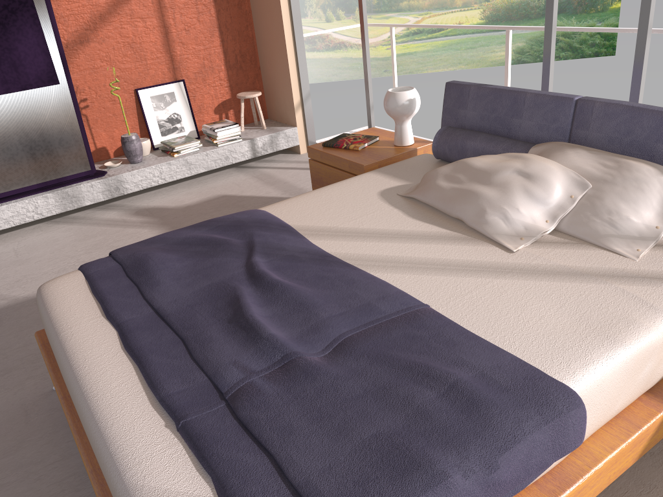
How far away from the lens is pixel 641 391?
175 cm

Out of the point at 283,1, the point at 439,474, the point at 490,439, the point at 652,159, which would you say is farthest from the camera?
the point at 283,1

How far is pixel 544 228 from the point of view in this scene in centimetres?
226

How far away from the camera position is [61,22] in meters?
4.63

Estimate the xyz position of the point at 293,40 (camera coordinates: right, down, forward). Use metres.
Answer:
(-0.34, -1.88, 5.19)

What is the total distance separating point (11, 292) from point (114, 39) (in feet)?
7.98

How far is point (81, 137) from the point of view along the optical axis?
4.55m

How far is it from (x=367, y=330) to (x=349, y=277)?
1.16ft

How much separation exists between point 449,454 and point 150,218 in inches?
145

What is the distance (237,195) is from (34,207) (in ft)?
5.07

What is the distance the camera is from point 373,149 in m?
3.57

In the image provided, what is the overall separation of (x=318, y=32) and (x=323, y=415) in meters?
4.55

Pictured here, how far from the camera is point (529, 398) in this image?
1.46 meters

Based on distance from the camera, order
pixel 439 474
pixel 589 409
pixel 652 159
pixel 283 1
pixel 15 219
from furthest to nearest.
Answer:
1. pixel 283 1
2. pixel 15 219
3. pixel 652 159
4. pixel 589 409
5. pixel 439 474

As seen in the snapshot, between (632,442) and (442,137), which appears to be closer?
(632,442)

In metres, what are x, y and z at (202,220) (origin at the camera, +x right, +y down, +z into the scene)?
(-0.97, -0.21, 4.34)

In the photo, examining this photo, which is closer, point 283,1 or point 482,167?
point 482,167

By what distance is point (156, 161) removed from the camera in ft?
16.2

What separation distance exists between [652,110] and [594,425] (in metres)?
1.42

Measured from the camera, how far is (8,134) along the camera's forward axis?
427 centimetres

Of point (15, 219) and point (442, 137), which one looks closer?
point (442, 137)

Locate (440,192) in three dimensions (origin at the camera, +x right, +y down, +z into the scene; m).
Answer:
(0.49, -0.25, 2.57)

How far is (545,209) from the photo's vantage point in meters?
2.30
